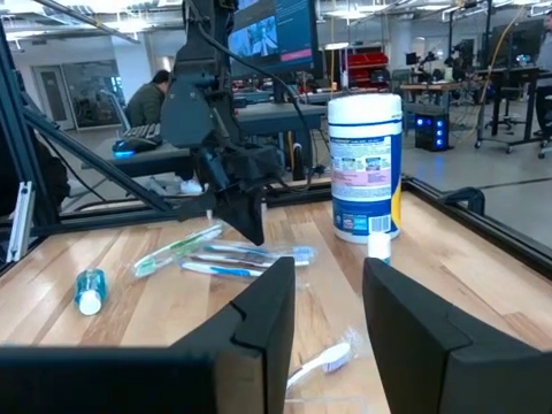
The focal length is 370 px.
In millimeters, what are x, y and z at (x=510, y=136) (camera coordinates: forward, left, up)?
(4746, -3075, 928)

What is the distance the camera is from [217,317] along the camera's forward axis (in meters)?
0.07

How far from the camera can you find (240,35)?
1.28 m

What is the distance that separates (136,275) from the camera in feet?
1.74

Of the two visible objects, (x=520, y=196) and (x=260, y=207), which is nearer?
(x=260, y=207)

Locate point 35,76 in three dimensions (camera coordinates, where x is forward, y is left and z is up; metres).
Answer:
(4.726, 2.963, 1.609)

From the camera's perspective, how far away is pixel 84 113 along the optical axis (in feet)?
16.26

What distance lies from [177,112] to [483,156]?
188.12 inches

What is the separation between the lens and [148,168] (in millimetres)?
1114

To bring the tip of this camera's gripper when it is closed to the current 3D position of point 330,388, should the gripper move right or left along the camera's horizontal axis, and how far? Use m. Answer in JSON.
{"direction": "right", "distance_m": 0.031}

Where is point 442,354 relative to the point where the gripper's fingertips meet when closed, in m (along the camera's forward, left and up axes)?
(-0.050, -0.011, -0.005)

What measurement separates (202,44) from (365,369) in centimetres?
46.4

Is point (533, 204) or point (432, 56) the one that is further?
point (432, 56)

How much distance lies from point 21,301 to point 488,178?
157.28 inches

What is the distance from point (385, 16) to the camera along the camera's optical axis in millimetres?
5048

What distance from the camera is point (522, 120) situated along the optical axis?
15.828 ft

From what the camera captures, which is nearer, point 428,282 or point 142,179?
point 428,282

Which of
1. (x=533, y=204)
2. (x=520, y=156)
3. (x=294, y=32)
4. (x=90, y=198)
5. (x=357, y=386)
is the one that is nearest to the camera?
(x=357, y=386)

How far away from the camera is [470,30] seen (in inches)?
195.90

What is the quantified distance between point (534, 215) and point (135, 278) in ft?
10.05

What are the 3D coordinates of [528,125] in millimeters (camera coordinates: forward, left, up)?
(4397, -3082, 989)

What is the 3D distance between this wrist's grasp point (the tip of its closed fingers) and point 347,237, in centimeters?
47.5

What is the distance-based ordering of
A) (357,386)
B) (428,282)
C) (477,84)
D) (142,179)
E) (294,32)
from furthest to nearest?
(477,84) → (142,179) → (294,32) → (428,282) → (357,386)

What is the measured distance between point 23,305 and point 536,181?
13.362 feet

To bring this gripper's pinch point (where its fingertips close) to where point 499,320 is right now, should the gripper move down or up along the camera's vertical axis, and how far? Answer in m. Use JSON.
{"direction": "down", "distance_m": 0.097}

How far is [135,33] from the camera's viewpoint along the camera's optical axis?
15.778 ft

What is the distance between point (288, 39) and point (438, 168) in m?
3.52
